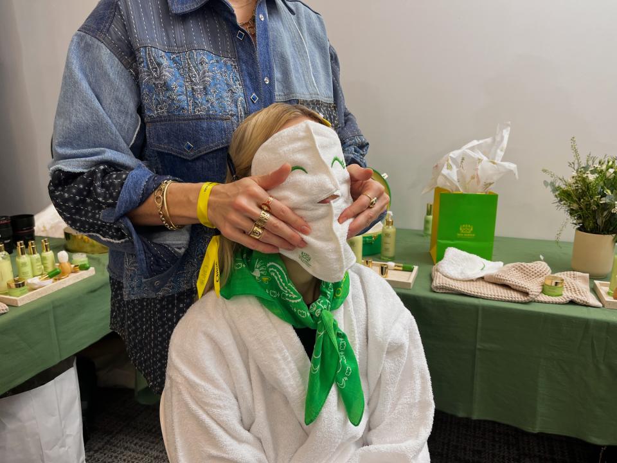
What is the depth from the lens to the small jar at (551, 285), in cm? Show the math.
Edge pixels: (542, 286), (563, 285)
True size across the line of sight: about 6.8 cm
Size in the image = sqrt((563 - 542)^2 + (286 - 285)^2) = 21 px
Focal length: about 440 px
Distance from the camera = focal length * true size / size in the image = 440 * 6.8 / 21 = 142.5 cm
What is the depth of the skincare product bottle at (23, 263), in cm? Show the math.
Edge pixels: (20, 241), (26, 280)
True size across the line of sight: about 14.0 cm
Size in the image = sqrt((26 - 20)^2 + (280 - 241)^2) = 39 px
Distance from the camera = focal length * true size / size in the image = 440 * 14.0 / 39 = 157.9 cm
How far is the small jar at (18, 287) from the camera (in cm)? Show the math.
Edge pixels: (7, 287), (27, 287)
True size across the line of sight: about 6.8 cm
Size in the image = 27 - 7 = 20 px
Distance from the camera = focal length * true size / size in the image = 440 * 6.8 / 20 = 149.6 cm
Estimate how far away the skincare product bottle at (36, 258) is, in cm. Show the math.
Edge pixels: (32, 240), (39, 275)
True size across the line of sight: about 13.3 cm
Size in the image = sqrt((39 - 32)^2 + (275 - 240)^2) = 36 px
Distance from the camera = focal length * true size / size in the image = 440 * 13.3 / 36 = 162.6 cm
